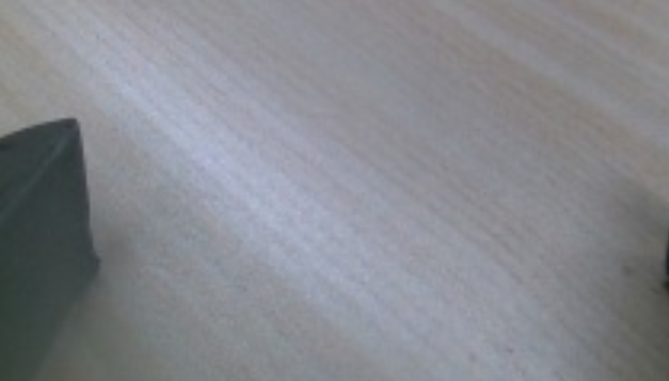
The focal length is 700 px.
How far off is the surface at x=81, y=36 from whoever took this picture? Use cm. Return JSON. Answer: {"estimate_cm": 12.2}
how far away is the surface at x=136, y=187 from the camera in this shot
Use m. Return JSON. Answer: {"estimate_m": 0.112}
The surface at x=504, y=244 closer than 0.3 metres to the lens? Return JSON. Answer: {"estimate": true}
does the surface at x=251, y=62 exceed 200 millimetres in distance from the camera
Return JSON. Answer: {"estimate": false}
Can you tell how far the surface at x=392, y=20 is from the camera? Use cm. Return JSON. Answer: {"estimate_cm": 12.4}
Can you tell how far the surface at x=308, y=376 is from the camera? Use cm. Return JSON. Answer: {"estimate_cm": 10.1}
